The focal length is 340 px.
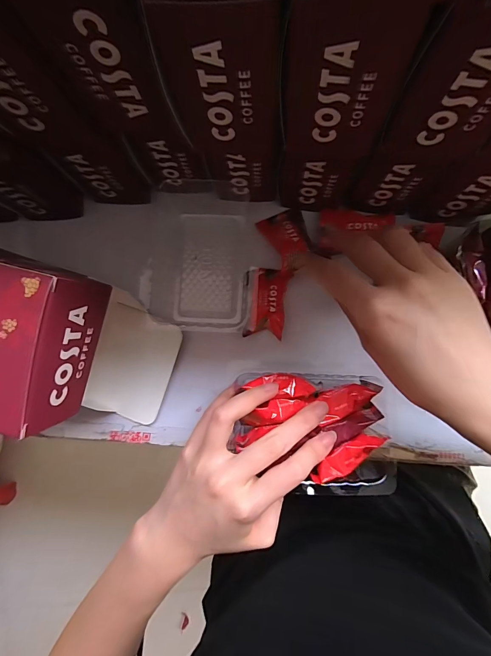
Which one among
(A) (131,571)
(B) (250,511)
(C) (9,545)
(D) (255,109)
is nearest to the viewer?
(D) (255,109)

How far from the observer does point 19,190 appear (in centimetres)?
25.8

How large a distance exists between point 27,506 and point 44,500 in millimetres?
49

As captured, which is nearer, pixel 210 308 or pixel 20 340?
pixel 20 340

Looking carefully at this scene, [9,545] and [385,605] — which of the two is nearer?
[385,605]

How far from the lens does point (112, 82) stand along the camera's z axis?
0.579 ft

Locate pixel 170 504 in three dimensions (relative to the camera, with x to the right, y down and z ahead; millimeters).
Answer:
(-53, 126, 239)

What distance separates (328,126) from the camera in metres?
0.18

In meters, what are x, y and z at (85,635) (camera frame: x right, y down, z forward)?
(-0.122, 0.235, 0.257)

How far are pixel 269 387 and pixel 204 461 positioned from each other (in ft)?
0.22

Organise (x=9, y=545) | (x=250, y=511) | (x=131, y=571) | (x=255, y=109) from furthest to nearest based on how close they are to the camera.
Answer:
(x=9, y=545), (x=131, y=571), (x=250, y=511), (x=255, y=109)

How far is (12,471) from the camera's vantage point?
3.301 feet

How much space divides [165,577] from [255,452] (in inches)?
4.62

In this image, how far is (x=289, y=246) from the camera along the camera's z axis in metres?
0.28

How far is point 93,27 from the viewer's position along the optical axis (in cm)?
14.8

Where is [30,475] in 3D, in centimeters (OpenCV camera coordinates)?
(-66.4, 45.4, 103.8)

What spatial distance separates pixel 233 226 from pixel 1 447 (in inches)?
39.21

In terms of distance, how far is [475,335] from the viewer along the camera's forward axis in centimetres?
18.3

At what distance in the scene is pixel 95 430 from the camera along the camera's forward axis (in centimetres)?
29.1

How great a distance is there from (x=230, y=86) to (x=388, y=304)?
0.13 meters

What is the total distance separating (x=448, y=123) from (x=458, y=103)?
0.01m

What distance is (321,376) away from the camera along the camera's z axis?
0.952 feet

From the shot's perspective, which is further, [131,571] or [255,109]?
[131,571]
